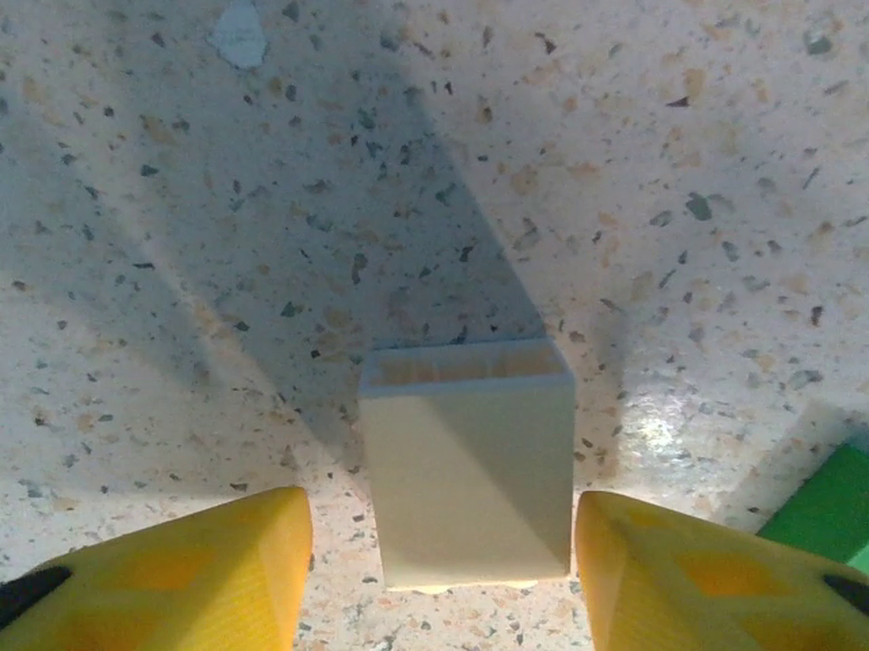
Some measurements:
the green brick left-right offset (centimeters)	6.9 right
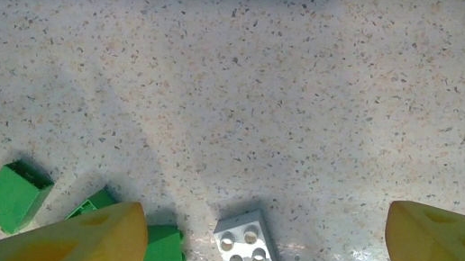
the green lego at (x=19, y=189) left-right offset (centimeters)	16.6 left
